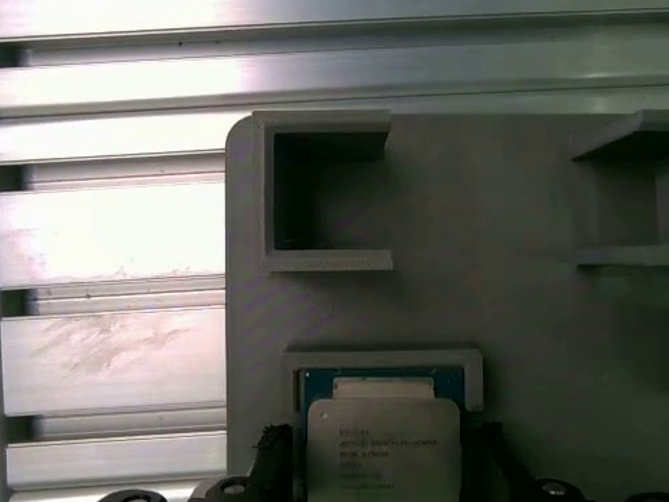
how far away is the cpu at (383, 466) from the camera in this shot
[cm] No need to be exact. Format: JSON
Answer: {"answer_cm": 15}
What's the distance to the surface at (502, 412) from the camera position (cm)? No need to be exact. Format: JSON
Answer: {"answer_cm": 16}
Report the depth value at the surface at (386, 348). [cm] No need to be exact. Format: JSON
Answer: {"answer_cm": 16}
Say whether the surface at (564, 14) sits closer to the lens than the surface at (506, 450) does. Format: JSON
Answer: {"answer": false}
For this image, determine the depth of the surface at (72, 444). [cm] No need to be exact. Format: JSON
Answer: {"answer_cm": 17}
How far does the surface at (596, 35) lie from the point of view of this shot (cm)? No need to be exact. Format: JSON
Answer: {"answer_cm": 17}
What is the depth value of the surface at (418, 309) (cm)? No need to be exact. Format: JSON
Answer: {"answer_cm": 16}
